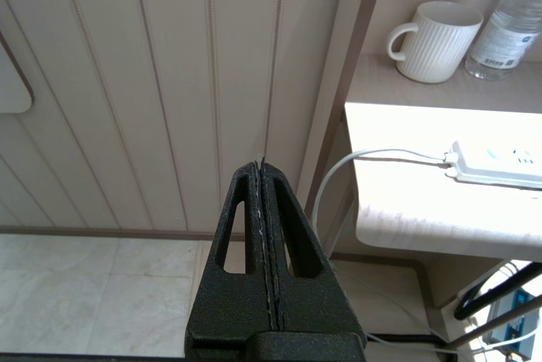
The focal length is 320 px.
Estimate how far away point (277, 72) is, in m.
0.608
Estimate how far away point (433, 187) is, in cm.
36.5
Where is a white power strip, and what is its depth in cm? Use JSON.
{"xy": [495, 164], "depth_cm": 35.2}
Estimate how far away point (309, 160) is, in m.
0.666
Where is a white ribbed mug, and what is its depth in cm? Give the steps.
Position in the image: (441, 29)
Endpoints: (407, 23), (463, 56)
Size in the image = √((463 − 407)² + (56 − 23)²) = 65 px
Real size ≈ 9.3 cm
Depth = focal length × real size ÷ size in the image = 320 × 9.3 ÷ 65 = 45.8 cm
